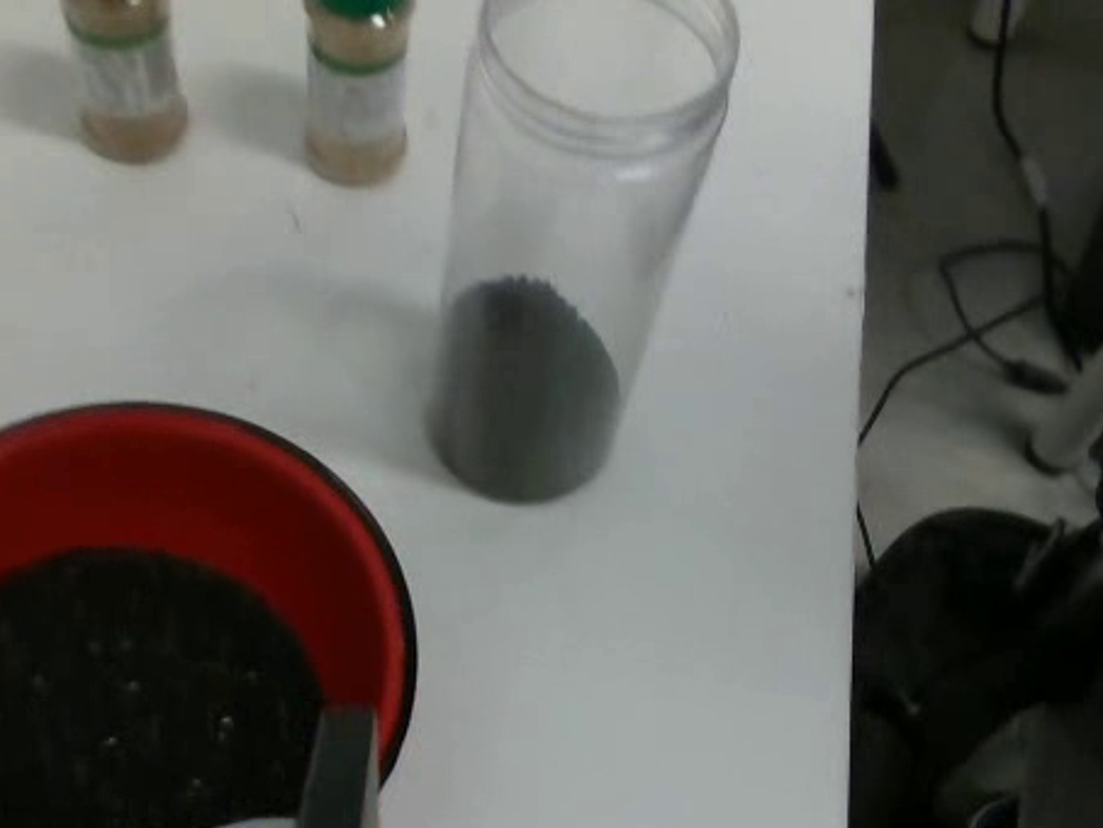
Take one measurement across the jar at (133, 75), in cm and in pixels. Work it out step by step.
Physical size ≈ 3.1 cm
Opposite edges: (84, 84), (175, 69)
Size in pixels = √((175 − 84)² + (84 − 69)²) = 92 px
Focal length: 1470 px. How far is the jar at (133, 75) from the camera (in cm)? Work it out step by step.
Depth = focal length × physical size ÷ size in pixels = 1470 × 3.1 ÷ 92 = 49.5 cm
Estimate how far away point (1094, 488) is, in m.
1.146
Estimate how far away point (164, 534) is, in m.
0.445
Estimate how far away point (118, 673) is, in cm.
42.2
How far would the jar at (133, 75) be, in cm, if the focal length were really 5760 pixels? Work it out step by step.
Depth = focal length × physical size ÷ size in pixels = 5760 × 3.1 ÷ 92 = 194.1 cm
